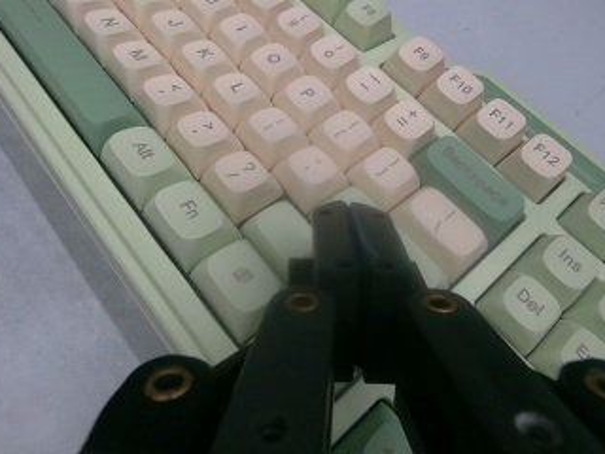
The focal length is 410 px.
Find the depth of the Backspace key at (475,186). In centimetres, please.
About 12.5cm.
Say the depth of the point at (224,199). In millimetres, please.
The depth is 115mm.
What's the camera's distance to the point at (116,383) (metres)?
Looks like 0.111m.
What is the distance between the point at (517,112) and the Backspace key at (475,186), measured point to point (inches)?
Around 1.4in.
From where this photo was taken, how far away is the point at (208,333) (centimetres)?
Its depth is about 10.1cm.
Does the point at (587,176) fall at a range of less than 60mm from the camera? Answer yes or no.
No.
